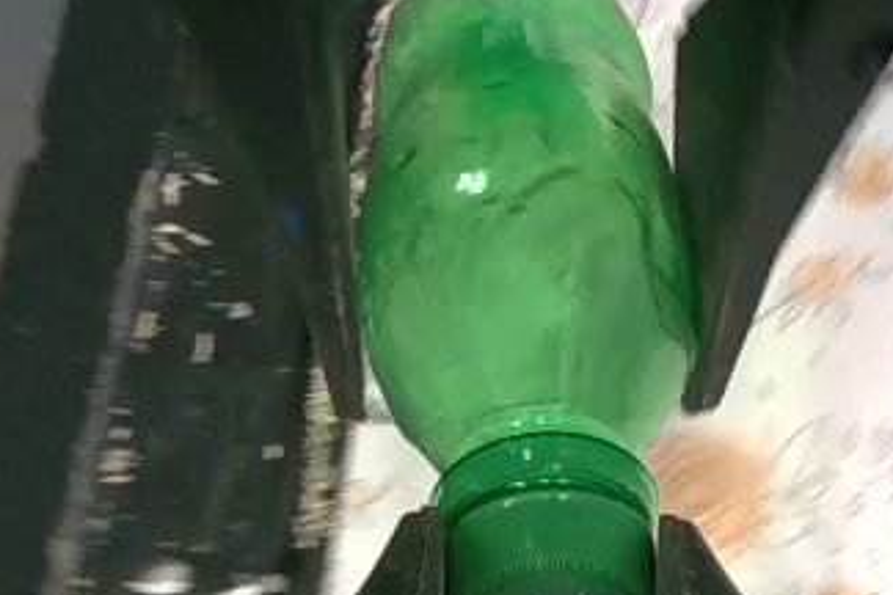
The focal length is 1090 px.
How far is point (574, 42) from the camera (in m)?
0.198
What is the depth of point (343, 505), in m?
0.334
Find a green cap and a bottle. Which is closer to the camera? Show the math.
Green cap: at (549, 516), depth ≈ 13.8 cm
Bottle: at (525, 235), depth ≈ 16.5 cm
Comparison: 13.8 < 16.5
Closer to the camera: green cap
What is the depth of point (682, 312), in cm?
18.3
